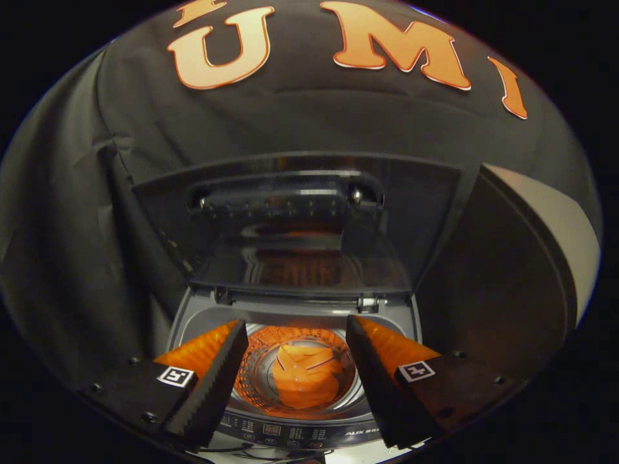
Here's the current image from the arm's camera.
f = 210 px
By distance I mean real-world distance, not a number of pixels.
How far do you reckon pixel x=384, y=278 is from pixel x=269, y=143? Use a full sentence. In the real scene, pixel x=384, y=278 and pixel x=269, y=143 are separated by 47.1 centimeters, point to point.
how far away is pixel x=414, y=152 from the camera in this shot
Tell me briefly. Pixel x=414, y=152 has a depth from the camera of 47.4 centimeters.
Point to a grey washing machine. x=290, y=309
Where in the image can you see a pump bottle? This photo doesn't show any pump bottle.
